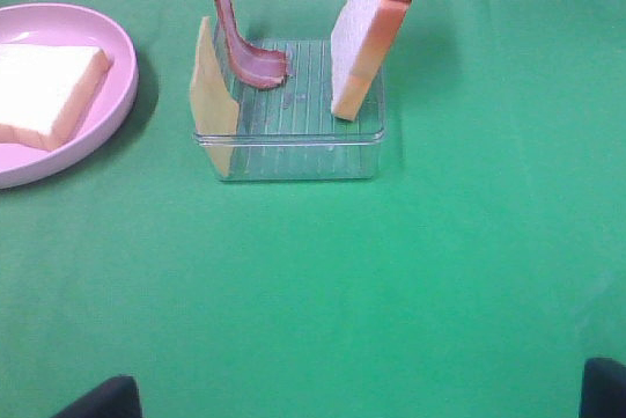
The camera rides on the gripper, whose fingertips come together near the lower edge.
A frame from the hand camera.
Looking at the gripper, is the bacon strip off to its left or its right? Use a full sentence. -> In this image, the bacon strip sits on the gripper's left.
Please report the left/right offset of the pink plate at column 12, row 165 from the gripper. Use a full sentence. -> The off-center distance of the pink plate from the gripper centerline is 249mm left.
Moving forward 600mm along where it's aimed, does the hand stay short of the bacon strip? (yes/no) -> no
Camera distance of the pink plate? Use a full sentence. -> From the lens, the pink plate is about 439mm away.
